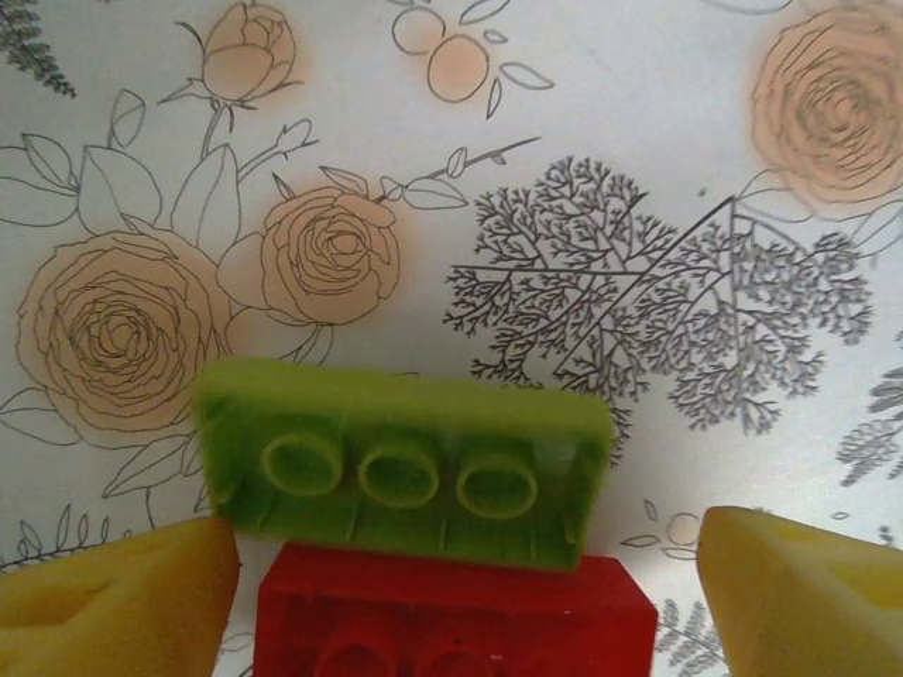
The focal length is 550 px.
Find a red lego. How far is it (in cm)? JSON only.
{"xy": [340, 614], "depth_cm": 8.6}
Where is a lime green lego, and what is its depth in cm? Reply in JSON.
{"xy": [469, 471], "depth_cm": 8.6}
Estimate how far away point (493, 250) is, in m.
0.11
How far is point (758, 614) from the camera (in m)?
0.08
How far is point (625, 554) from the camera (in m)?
0.11
